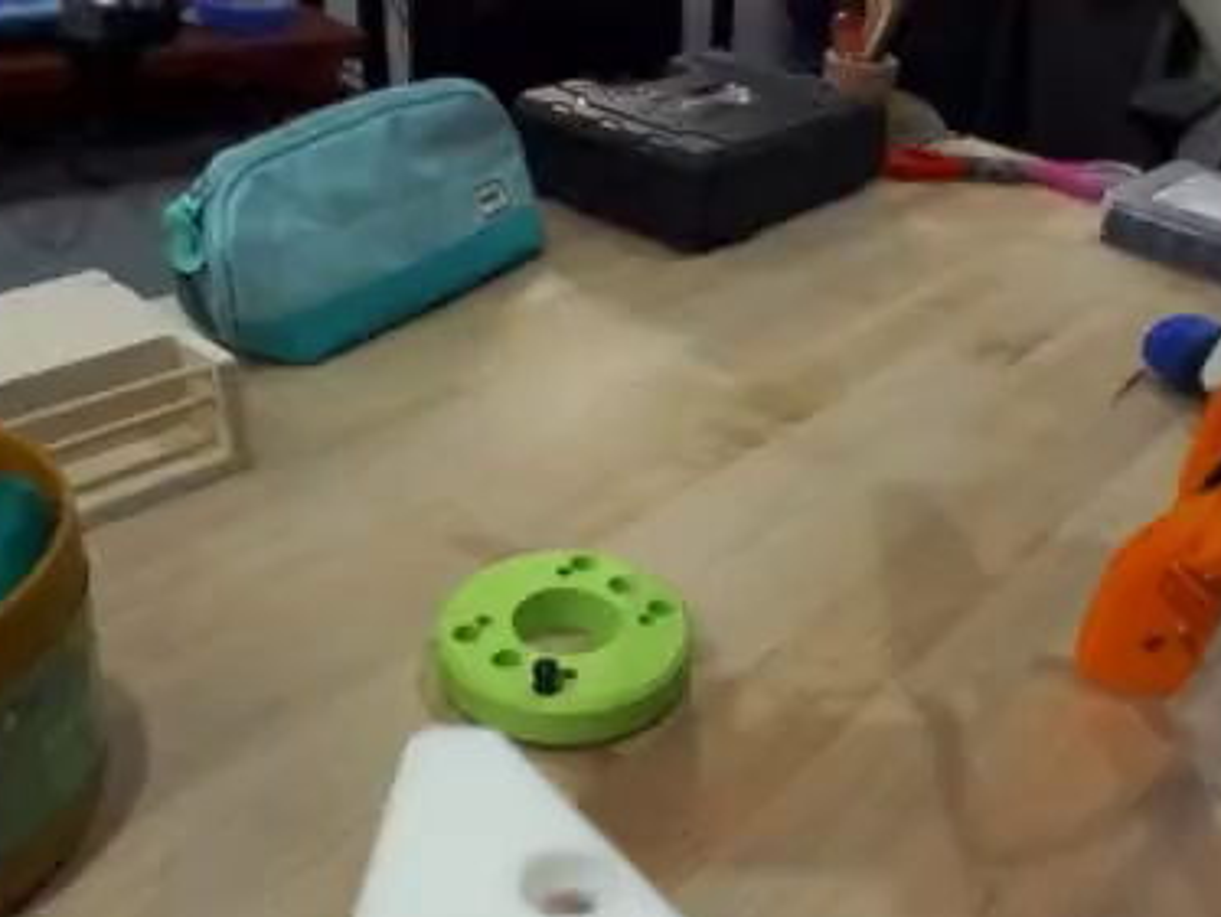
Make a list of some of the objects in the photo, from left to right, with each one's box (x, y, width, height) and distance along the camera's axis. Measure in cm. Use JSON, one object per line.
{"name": "teal pencil case", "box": [163, 78, 379, 284], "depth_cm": 57.9}
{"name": "green round disc", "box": [434, 552, 258, 195], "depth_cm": 43.4}
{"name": "black case", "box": [516, 52, 369, 199], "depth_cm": 71.4}
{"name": "pencil cup", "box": [826, 52, 75, 52], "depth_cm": 92.2}
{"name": "pink scissors", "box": [1025, 160, 114, 42], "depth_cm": 91.6}

